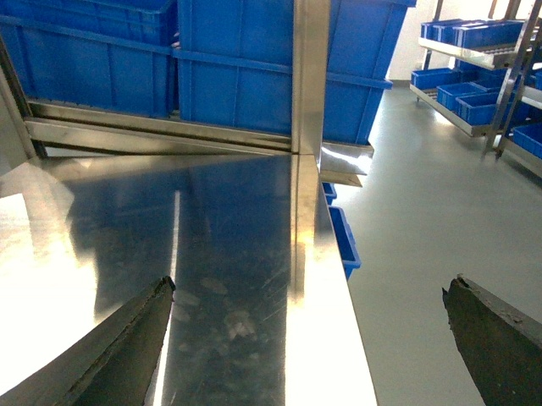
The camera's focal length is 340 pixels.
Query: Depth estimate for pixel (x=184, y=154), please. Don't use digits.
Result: seventy-six centimetres
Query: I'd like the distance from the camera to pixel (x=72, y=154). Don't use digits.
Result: seventy-seven centimetres
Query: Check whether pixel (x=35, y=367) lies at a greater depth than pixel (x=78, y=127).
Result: no
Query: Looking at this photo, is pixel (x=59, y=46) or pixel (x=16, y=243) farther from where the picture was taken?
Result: pixel (x=59, y=46)
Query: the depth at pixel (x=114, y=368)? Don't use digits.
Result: eight centimetres
